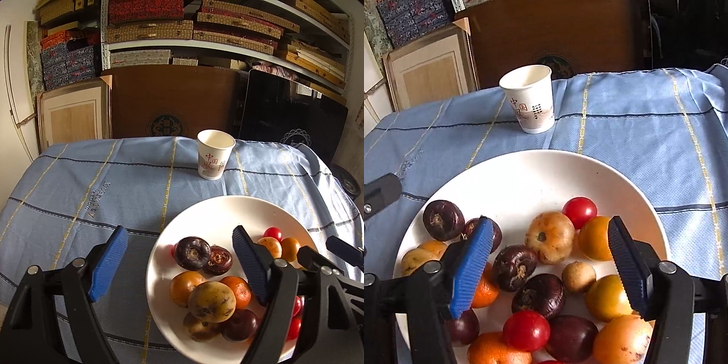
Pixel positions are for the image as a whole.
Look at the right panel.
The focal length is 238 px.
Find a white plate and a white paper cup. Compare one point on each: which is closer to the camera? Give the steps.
White plate: at (535, 175), depth ≈ 26.5 cm
White paper cup: at (530, 98), depth ≈ 30.5 cm
Depths: 26.5 < 30.5
Closer to the camera: white plate
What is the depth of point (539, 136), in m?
0.35
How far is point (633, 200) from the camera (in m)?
0.20
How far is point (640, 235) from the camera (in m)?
0.19
